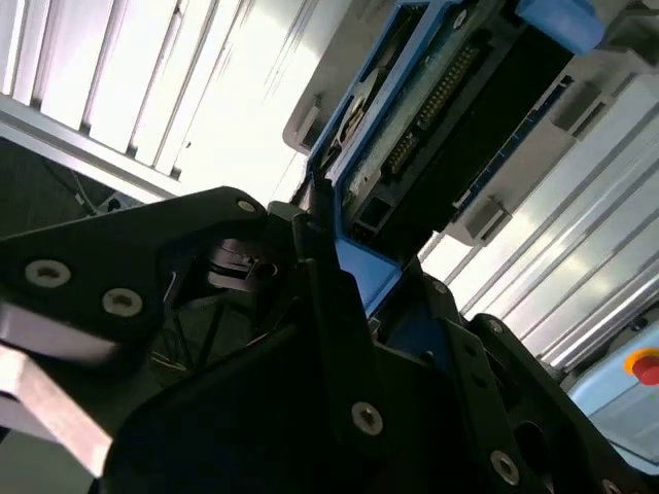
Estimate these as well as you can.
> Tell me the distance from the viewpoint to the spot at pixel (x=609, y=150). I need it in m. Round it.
0.35 m
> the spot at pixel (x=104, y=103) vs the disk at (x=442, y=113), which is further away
the spot at pixel (x=104, y=103)
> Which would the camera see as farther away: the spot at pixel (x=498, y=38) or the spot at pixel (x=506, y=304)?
the spot at pixel (x=506, y=304)
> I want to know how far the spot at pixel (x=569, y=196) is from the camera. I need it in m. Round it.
0.37 m
